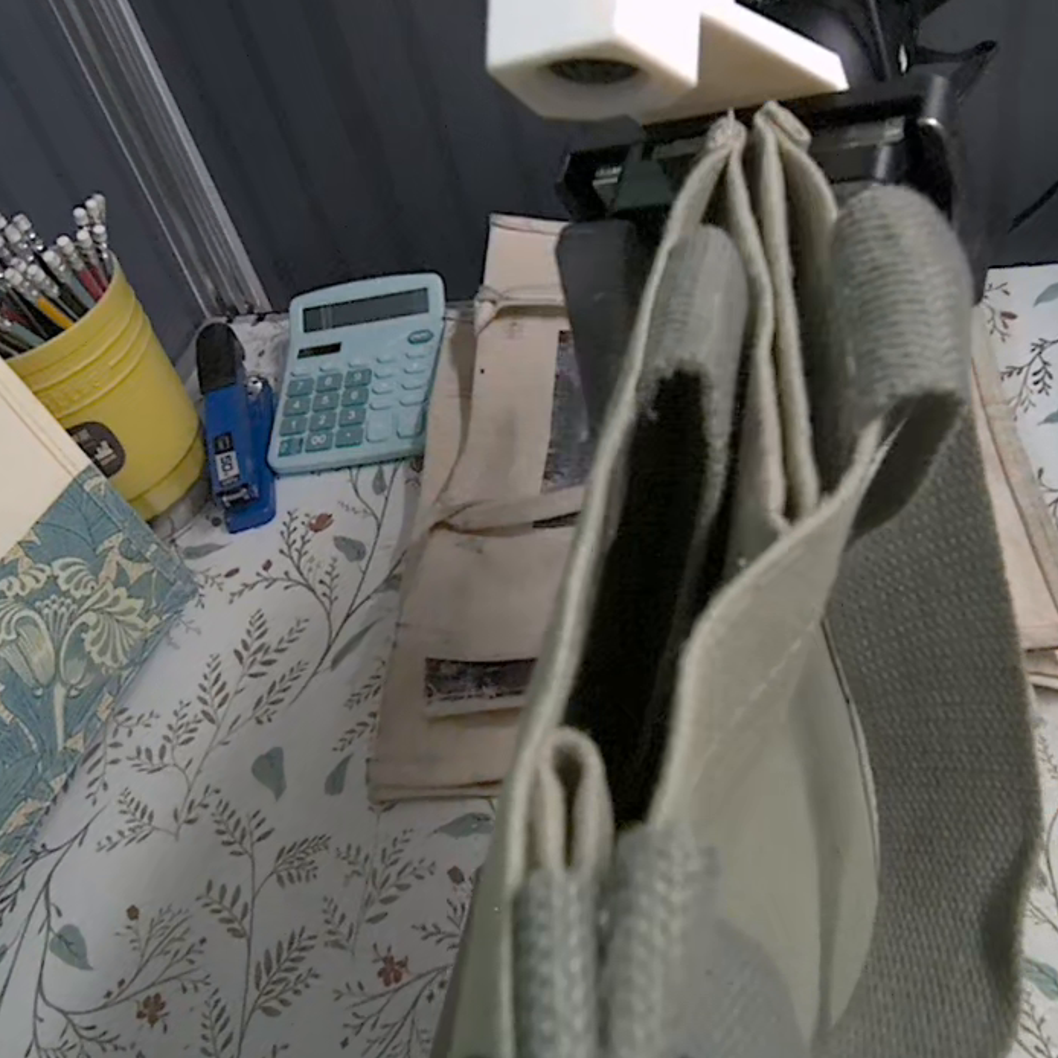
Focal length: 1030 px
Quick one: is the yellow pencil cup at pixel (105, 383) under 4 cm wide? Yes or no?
no
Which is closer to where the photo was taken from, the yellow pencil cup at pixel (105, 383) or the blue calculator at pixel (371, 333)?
The yellow pencil cup is the nearer one.
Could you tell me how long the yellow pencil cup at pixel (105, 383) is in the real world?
It measures roughly 12.1 cm.
